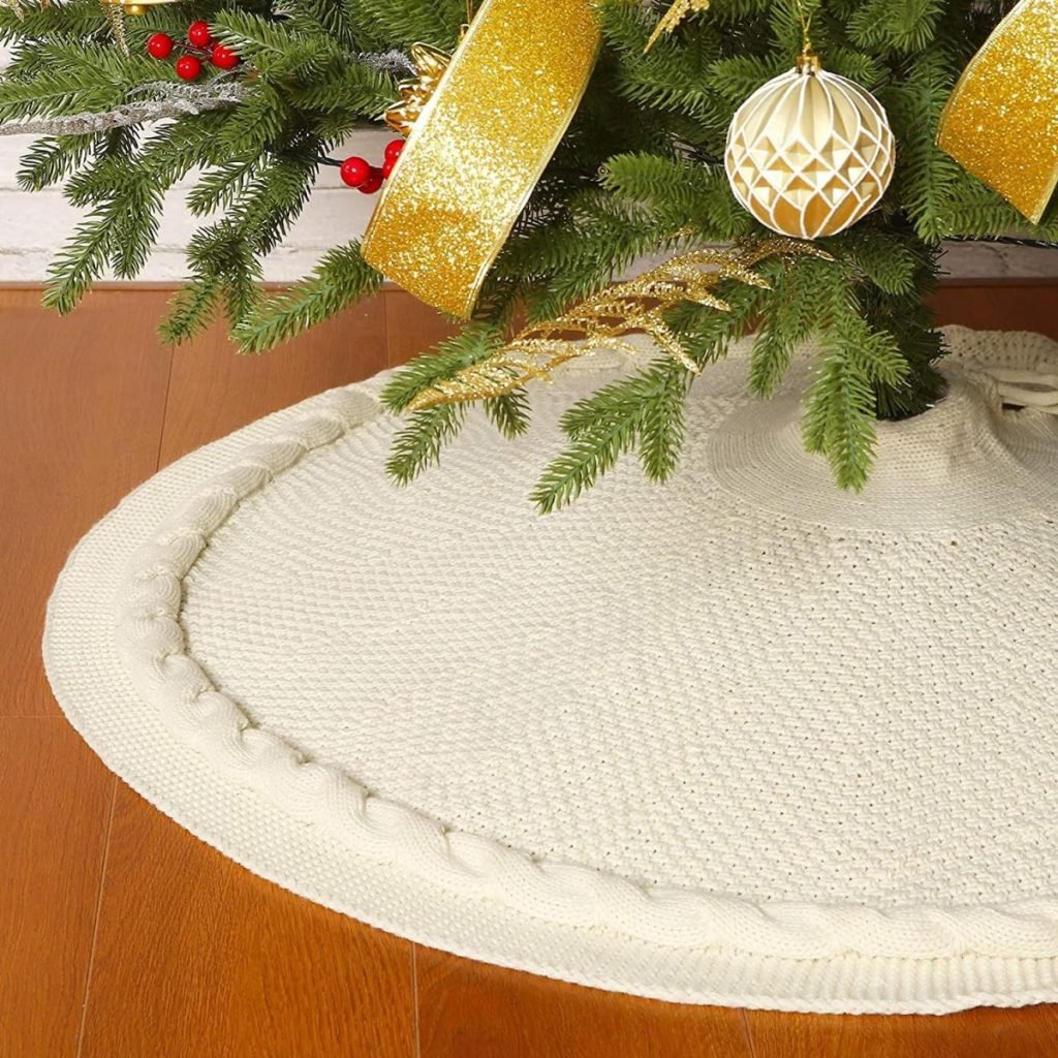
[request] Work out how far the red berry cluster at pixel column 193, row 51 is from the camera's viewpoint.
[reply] 4 feet
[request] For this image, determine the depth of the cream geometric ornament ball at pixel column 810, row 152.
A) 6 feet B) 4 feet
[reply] B
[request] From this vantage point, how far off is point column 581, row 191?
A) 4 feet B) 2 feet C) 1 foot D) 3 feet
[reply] A
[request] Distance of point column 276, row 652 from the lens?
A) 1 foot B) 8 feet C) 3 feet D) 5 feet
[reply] D
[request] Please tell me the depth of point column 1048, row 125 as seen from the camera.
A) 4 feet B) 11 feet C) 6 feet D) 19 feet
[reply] A
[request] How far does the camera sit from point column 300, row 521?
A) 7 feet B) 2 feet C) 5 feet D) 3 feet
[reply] C
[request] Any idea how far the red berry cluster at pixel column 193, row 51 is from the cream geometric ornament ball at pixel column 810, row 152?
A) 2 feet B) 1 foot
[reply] B
